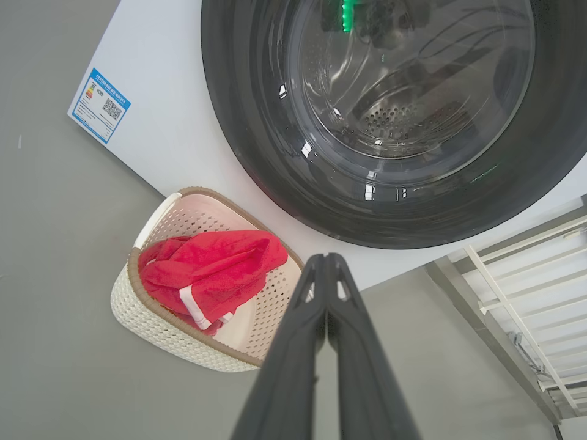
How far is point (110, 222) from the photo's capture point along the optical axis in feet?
1.663

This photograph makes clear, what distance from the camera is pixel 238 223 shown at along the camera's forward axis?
56.4cm

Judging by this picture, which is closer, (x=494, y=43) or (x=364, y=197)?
(x=494, y=43)

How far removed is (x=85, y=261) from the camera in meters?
0.454

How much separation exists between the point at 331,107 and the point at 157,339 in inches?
17.58

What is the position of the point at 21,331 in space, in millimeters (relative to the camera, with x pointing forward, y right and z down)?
(367, -324, 133)

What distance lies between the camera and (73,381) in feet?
1.252

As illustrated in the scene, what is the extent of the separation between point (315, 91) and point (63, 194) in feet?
1.347

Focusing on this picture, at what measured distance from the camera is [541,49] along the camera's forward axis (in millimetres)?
325

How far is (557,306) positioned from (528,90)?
1847mm

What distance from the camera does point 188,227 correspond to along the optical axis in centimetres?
53.7

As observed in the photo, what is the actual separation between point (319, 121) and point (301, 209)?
0.149m

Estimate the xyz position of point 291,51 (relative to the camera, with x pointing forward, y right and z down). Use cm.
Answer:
(42.6, -0.1, -23.9)

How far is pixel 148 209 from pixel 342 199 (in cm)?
35.2

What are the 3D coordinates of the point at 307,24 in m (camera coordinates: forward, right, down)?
(0.410, 0.021, -0.268)

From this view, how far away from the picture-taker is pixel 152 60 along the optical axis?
0.452 m

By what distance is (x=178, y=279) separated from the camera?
455 mm

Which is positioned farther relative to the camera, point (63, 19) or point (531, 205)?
point (63, 19)

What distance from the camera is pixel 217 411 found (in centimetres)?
49.8

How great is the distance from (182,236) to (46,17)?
18.40 inches
